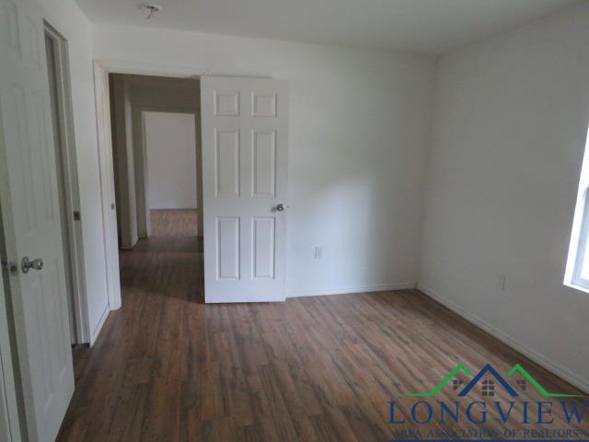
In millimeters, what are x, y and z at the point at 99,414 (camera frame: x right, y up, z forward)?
(-1035, -1030, 1963)

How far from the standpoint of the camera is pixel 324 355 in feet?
8.58

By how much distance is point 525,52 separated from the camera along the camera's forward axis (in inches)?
106

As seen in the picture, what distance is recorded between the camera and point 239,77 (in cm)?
318

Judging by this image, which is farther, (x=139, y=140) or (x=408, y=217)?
(x=139, y=140)

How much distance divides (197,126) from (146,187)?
131cm

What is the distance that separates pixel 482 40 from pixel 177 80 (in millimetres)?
3919

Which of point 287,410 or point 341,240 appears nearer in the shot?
point 287,410

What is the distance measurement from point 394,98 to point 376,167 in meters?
0.69

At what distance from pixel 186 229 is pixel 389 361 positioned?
17.0ft

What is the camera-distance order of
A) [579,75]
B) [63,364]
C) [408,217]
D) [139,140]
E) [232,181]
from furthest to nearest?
1. [139,140]
2. [408,217]
3. [232,181]
4. [579,75]
5. [63,364]

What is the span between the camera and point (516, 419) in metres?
2.02

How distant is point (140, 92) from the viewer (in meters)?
5.68

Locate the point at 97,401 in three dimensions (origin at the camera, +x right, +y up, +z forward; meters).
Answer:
(-1.11, -1.01, 2.07)

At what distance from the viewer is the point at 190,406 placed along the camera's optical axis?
2.05 meters

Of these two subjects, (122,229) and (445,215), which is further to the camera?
(122,229)

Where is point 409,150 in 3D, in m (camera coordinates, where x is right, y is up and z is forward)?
(1.18, 0.72, 3.78)

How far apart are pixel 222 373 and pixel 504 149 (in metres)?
2.66

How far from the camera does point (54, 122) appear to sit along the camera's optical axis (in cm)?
237

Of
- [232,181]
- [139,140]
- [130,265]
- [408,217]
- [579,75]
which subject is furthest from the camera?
[139,140]

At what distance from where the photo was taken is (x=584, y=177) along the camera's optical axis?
2330 millimetres

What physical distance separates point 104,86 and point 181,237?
349cm

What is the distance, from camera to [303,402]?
210cm
